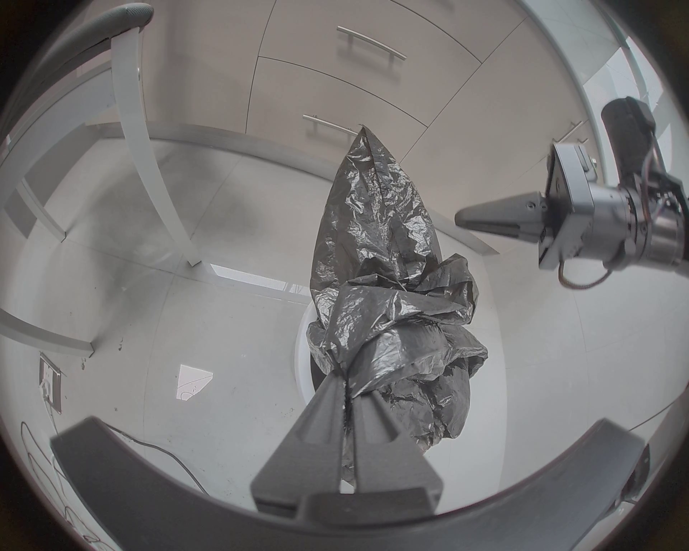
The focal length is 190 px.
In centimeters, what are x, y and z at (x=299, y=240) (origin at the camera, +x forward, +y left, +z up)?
(48.2, 12.0, 9.7)

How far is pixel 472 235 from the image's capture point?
82.2 cm

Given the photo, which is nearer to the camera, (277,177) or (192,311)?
(192,311)

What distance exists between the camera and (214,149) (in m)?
0.47

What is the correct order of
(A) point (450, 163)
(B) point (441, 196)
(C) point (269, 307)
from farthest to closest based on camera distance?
(B) point (441, 196)
(A) point (450, 163)
(C) point (269, 307)

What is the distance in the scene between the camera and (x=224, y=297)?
0.35m

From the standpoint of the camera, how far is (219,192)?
43.2 centimetres

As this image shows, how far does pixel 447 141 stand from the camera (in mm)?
408

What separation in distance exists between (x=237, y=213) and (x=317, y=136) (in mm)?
305

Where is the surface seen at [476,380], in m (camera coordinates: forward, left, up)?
(0.540, -0.491, -0.386)

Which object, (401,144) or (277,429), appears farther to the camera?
(401,144)

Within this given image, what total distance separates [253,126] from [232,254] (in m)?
0.37

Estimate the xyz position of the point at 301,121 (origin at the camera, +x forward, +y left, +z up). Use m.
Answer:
(0.394, 0.113, 0.415)

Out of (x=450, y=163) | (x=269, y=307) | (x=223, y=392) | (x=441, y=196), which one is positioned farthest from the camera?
(x=441, y=196)

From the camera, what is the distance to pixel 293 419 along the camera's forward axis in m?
0.31

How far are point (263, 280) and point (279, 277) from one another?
38mm

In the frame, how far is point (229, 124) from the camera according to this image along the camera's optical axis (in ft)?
1.24

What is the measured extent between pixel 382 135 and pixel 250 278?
19.90 inches

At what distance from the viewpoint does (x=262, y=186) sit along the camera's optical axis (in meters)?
0.50

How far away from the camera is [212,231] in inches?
15.24

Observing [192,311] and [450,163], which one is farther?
[450,163]

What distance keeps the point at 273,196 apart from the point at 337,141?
0.24 meters

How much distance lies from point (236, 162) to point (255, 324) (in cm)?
52.2
